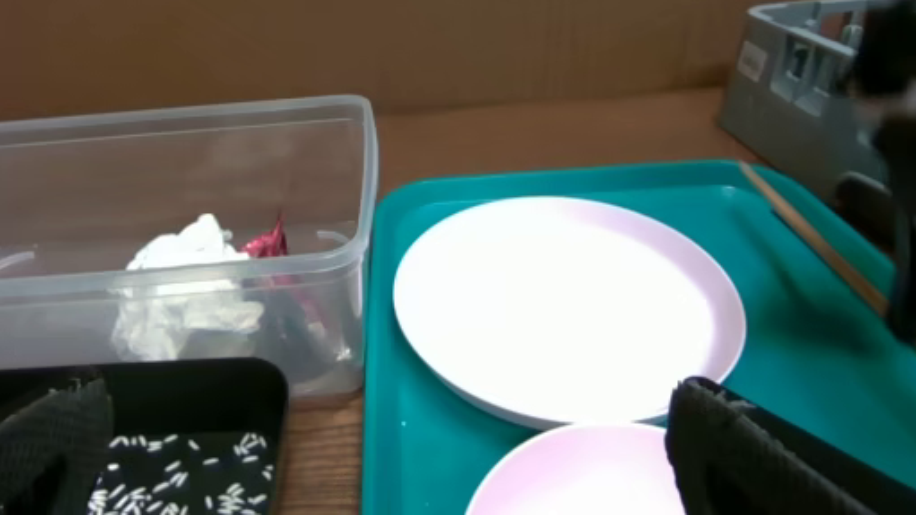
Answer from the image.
From the end effector fingertips to the teal tray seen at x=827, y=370 it is 29.9 centimetres.
The gap between the jaw tips and the pinkish-white plate seen at x=567, y=307 is about 26.6 centimetres.
Counting only the direction the gripper points, the white tissue is ahead of the jaw tips by 13.4 centimetres.
Seen from the wrist camera, the white tissue is offset from the fingertips by 9.6 centimetres left.
